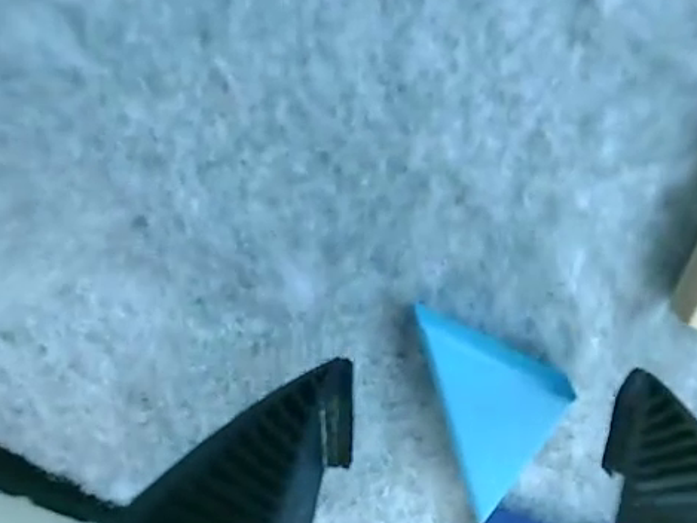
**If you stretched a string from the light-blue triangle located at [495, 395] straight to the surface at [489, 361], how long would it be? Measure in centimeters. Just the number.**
0.7

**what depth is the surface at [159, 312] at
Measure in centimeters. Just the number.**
12.7

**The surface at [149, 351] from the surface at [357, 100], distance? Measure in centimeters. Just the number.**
6.2

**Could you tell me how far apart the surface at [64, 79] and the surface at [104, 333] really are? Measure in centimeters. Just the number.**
4.6

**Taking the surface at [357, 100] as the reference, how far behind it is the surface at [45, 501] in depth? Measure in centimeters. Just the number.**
3.6

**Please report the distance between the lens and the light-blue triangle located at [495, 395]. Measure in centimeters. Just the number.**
11.9

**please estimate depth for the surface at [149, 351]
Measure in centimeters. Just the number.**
13.0

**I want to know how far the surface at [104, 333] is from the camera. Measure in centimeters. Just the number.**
13.0

